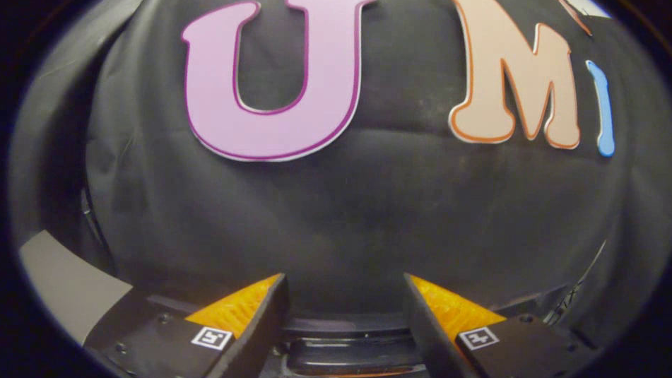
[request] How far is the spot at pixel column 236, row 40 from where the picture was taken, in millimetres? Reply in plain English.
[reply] The range from the camera to the spot at pixel column 236, row 40 is 236 mm.
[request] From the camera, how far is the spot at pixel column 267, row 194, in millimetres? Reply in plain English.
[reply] Looking through the camera, the spot at pixel column 267, row 194 is about 317 mm away.
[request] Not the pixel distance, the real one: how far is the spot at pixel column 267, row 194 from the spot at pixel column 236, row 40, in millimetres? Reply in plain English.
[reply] In the real scene, the spot at pixel column 267, row 194 and the spot at pixel column 236, row 40 are separated by 263 mm, point to point.
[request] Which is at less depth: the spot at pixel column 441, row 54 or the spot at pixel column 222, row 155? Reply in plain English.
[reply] For the spot at pixel column 441, row 54 versus the spot at pixel column 222, row 155, closer to the camera is the spot at pixel column 441, row 54.
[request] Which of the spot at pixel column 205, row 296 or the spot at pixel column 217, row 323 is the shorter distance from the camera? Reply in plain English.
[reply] Depth-wise, of the spot at pixel column 205, row 296 and the spot at pixel column 217, row 323, the nearer is the spot at pixel column 217, row 323.
